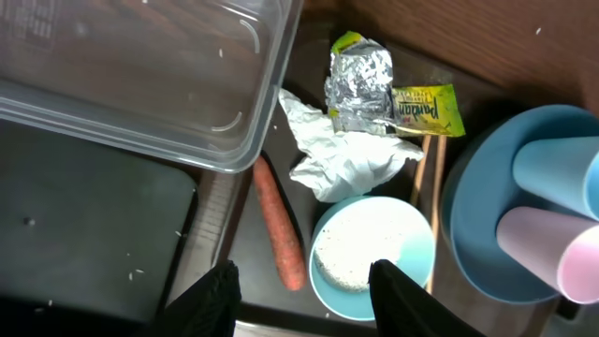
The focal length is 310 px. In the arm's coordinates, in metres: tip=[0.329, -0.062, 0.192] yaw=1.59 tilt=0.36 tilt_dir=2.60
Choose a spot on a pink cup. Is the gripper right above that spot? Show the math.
Pink cup: at (549, 240)
Spot straight below the gripper: (262, 175)
Gap right in the picture ≈ 0.257 m
Gap up in the picture ≈ -0.057 m
Picture right, in the arm's axes = (cos(yaw), sin(yaw)) = (cos(1.59), sin(1.59)) = (-0.019, 1.000)
Picture up, in the arm's axes = (-sin(yaw), cos(yaw)) = (-1.000, -0.019)
Move = gap right × picture right + gap up × picture up = 0.257 × (-0.019, 1.000) + (-0.057) × (-1.000, -0.019) = (0.052, 0.258) m
Goal = tip + move = (0.329, -0.062) + (0.052, 0.258) = (0.381, 0.196) m
Length of the move = √(0.052² + 0.258²) = 0.263 m
Lined up (within 0.02 m)? 0.263 ≥ 0.02, so no
